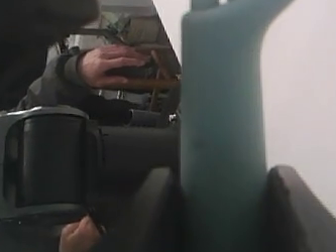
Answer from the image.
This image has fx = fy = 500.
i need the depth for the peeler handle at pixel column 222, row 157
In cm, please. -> 10.2 cm
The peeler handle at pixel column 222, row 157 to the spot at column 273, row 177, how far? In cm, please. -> 1.5 cm
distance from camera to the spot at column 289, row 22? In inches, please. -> 14.1 in
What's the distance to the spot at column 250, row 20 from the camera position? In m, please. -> 0.105 m
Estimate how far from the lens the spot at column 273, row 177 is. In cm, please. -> 10.9 cm
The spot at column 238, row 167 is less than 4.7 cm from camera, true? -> nope
